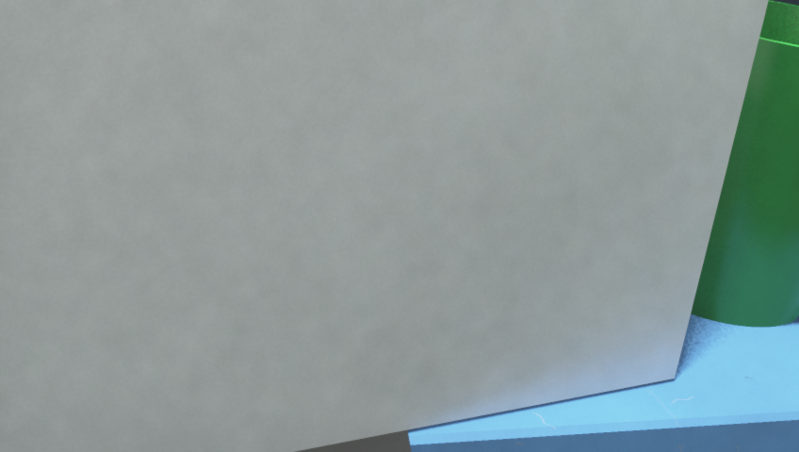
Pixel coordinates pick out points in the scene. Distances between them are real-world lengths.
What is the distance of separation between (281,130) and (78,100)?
52mm

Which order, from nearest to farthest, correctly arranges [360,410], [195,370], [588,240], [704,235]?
[195,370], [360,410], [588,240], [704,235]

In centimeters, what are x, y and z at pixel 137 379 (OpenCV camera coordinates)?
(-6.4, 3.7, 32.8)

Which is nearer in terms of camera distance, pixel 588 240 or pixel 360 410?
pixel 360 410

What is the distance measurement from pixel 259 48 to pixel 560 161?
104mm

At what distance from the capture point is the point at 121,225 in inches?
12.18

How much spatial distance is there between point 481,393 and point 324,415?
54 mm

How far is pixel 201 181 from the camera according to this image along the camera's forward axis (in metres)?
0.316

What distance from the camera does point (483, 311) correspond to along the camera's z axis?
38.4 cm

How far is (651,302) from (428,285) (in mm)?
90

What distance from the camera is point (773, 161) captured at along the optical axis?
46.6 cm

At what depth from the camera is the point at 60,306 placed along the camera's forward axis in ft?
1.013

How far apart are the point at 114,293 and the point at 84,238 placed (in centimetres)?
1.7

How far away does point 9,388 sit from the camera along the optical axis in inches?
12.19

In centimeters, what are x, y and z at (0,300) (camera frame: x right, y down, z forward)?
(-8.9, 1.7, 30.0)

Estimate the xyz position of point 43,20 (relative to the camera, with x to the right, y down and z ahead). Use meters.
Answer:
(-0.074, -0.043, 0.281)

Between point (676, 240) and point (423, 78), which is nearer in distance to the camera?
point (423, 78)

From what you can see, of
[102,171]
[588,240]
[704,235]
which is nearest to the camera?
[102,171]

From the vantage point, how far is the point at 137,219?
311 millimetres

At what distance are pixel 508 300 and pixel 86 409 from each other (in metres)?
0.126

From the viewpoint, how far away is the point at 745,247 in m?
0.482

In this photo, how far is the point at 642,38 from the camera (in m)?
0.377
